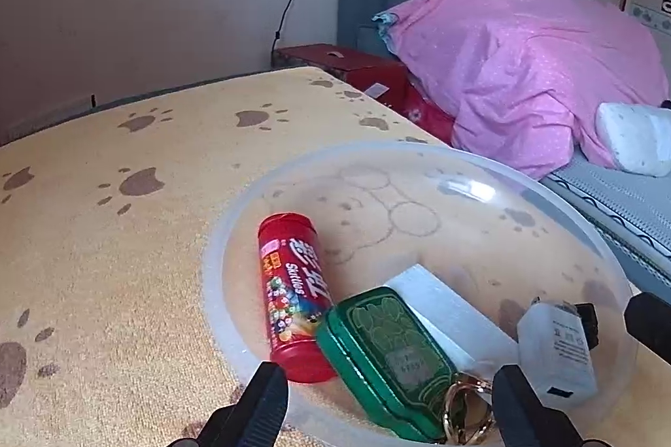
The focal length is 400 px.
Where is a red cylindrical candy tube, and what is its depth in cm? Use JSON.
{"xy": [293, 283], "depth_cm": 17.4}
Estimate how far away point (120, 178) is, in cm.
27.2
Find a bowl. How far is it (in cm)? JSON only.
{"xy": [388, 206], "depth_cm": 27.7}
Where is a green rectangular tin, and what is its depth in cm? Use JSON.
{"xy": [377, 345], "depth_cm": 14.6}
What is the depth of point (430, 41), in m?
1.27
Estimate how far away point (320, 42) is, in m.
1.60
